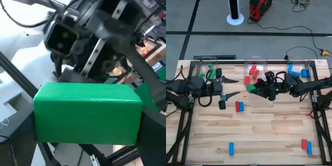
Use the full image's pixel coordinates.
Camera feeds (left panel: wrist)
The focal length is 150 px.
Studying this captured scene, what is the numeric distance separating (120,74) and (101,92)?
1.587m

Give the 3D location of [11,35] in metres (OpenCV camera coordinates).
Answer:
(-1.749, -1.152, 3.515)

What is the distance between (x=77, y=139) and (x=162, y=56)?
5.009ft

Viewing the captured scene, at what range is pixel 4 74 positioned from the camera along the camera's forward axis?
466.0 centimetres

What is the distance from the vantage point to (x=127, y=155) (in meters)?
0.614

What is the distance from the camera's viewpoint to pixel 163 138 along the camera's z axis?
7.2 cm

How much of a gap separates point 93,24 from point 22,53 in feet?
14.934

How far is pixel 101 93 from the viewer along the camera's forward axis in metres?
0.092

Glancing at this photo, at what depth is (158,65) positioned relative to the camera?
144.1cm

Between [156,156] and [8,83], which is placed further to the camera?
[8,83]

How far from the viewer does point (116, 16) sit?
0.209 metres

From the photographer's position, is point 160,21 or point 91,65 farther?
point 160,21

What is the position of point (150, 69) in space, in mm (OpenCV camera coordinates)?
(224, -45, 514)

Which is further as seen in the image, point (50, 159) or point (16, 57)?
point (16, 57)

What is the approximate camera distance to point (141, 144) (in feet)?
0.291

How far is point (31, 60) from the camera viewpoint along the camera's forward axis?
437.0cm

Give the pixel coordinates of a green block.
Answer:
[88,112]

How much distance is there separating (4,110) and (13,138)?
452.3 centimetres
